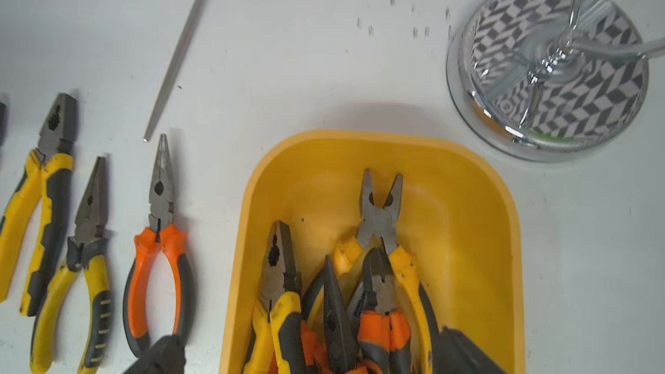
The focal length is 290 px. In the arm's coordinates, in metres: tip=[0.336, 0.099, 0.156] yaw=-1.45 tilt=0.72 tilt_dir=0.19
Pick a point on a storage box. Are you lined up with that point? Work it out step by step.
Storage box: at (371, 139)
Spot straight below the gripper: (302, 301)
Gap right in the picture ≈ 0.044 m
Gap up in the picture ≈ 0.093 m
Picture right, in the arm's axes = (cos(yaw), sin(yaw)) = (cos(-1.45), sin(-1.45)) = (0.121, -0.993)
Picture up, in the arm's axes = (-sin(yaw), cos(yaw)) = (0.993, 0.121)
Move = gap right × picture right + gap up × picture up = 0.044 × (0.121, -0.993) + 0.093 × (0.993, 0.121) = (0.098, -0.032) m
Goal = tip + move = (0.336, 0.099) + (0.098, -0.032) = (0.434, 0.067) m
Length of the move = √(0.098² + (-0.032)²) = 0.103 m
Lined up (within 0.02 m)? 0.103 ≥ 0.02, so no
